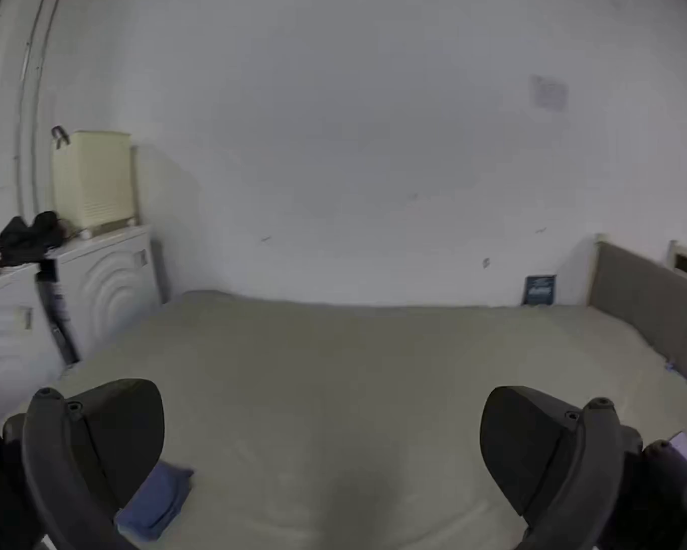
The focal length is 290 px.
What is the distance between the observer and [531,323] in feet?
3.241

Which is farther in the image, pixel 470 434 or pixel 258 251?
pixel 258 251

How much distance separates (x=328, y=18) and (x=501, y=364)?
1.487m

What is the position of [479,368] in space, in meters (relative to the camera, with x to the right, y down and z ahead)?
(0.400, 0.279, 0.757)

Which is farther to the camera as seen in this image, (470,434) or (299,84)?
(299,84)

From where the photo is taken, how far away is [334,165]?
1112 millimetres

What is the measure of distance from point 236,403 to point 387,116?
1.126 m

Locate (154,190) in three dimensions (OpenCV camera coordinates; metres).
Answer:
(-0.985, -0.429, 1.228)

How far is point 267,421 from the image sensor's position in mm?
581

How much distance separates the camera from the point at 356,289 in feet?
4.149

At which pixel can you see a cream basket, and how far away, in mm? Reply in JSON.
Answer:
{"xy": [93, 179], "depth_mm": 895}

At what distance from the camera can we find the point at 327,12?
2.926 feet

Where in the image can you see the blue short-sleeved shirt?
(157, 500)

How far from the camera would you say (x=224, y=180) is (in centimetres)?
117.8

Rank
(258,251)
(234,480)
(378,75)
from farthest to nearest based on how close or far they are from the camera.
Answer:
(258,251) > (378,75) > (234,480)

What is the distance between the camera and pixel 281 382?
0.719 m

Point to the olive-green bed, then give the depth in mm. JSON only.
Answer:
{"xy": [338, 387], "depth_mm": 710}

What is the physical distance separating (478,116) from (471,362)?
95.0cm

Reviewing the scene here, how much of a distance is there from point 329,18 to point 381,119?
54.1 centimetres

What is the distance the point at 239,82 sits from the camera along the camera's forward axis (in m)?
1.026
